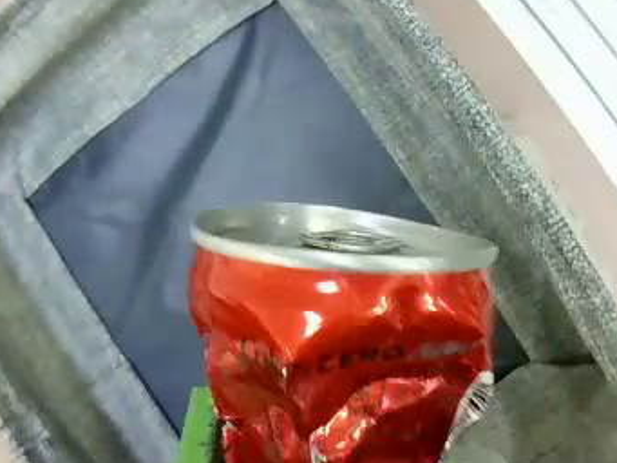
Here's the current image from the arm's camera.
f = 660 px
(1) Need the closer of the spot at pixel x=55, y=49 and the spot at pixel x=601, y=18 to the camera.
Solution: The spot at pixel x=55, y=49
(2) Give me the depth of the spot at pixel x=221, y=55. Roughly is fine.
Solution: 30 centimeters
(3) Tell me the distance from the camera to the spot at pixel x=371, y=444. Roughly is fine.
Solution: 10 centimeters
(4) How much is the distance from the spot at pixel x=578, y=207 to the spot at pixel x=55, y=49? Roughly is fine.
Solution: 25 centimeters
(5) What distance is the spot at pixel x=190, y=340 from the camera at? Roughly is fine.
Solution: 30 centimeters
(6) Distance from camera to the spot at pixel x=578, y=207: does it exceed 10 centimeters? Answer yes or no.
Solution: Yes
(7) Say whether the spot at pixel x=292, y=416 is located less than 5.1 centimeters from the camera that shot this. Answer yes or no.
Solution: No
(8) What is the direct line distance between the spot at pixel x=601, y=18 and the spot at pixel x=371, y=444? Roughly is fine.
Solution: 40 centimeters
